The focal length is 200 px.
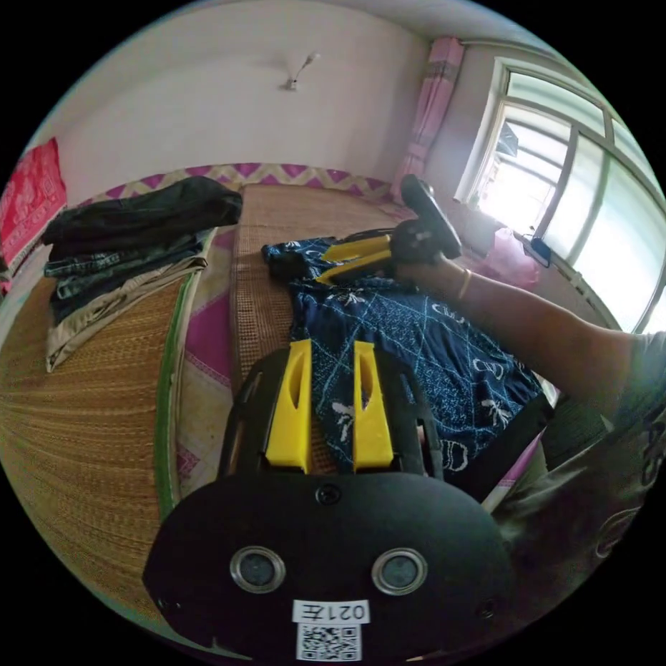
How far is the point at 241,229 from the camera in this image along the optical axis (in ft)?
2.28

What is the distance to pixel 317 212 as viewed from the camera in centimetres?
104.7

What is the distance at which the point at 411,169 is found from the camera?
1693 mm

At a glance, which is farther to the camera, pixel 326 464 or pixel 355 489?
pixel 326 464

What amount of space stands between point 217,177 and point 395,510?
7.834 feet

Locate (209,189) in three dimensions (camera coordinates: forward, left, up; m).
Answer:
(0.356, 0.295, 0.343)

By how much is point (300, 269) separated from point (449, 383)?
42.3 cm

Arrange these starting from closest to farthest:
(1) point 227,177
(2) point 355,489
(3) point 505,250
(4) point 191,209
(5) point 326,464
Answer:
(2) point 355,489 → (5) point 326,464 → (4) point 191,209 → (3) point 505,250 → (1) point 227,177

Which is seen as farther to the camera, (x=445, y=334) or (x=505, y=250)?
(x=505, y=250)

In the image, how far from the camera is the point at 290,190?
4.910 feet

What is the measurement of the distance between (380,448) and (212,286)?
530 mm

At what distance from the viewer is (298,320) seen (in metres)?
0.39

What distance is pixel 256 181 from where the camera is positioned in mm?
1628

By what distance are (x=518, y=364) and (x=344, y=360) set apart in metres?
0.53

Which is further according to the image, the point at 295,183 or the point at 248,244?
the point at 295,183

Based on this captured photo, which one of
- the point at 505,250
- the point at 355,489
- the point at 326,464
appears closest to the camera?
the point at 355,489

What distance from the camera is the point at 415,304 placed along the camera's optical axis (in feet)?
1.71

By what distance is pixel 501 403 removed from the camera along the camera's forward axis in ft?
1.11

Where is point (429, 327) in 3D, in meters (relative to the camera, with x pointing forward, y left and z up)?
(0.464, -0.237, 0.014)

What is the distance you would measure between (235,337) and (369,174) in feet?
8.32

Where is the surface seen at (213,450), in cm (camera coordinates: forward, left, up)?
(22.8, 17.1, -16.4)

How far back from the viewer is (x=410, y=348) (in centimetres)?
41.4

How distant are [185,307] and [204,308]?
0.144 feet
